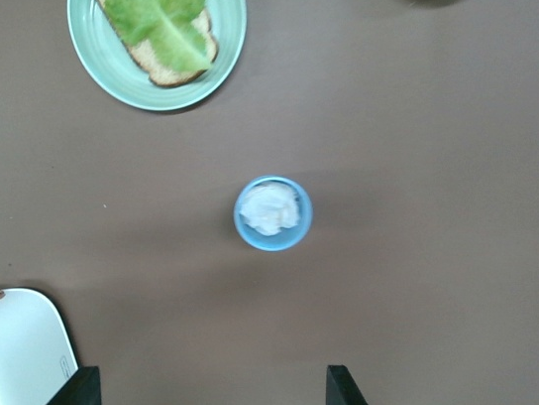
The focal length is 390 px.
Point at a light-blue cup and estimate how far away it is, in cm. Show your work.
Position in the image: (287, 238)
Endpoints: (272, 176), (272, 250)
Apparent size = 250 - 176 = 74 px
Physical size: about 8.4 cm
Distance = focal length * physical size / apparent size = 390 * 8.4 / 74 = 44.3 cm
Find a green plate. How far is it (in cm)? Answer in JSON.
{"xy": [102, 53], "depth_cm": 45.0}
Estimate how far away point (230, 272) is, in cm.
52.6
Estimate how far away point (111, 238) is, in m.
0.514
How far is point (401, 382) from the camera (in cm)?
56.9
